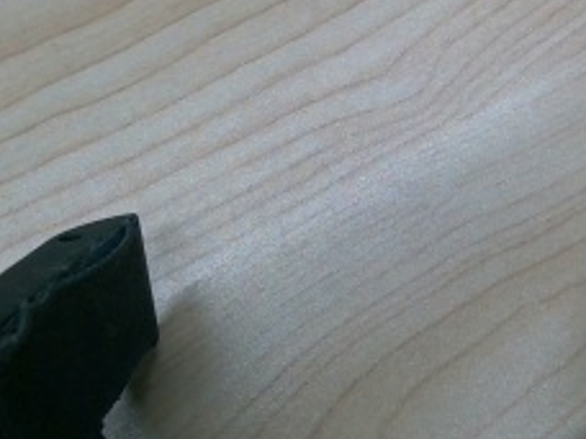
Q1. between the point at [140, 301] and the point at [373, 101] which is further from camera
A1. Between the point at [140, 301] and the point at [373, 101], the greater distance from the camera belongs to the point at [373, 101].

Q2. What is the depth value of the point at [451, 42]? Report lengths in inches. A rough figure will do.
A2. Judging by eye, the point at [451, 42] is 5 inches from the camera.

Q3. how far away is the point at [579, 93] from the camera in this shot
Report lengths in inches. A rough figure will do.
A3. The estimated depth of the point at [579, 93] from the camera is 4 inches.

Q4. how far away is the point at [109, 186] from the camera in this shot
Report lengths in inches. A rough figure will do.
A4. The distance between the camera and the point at [109, 186] comes out to 4 inches.

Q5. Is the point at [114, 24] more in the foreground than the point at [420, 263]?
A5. Nope

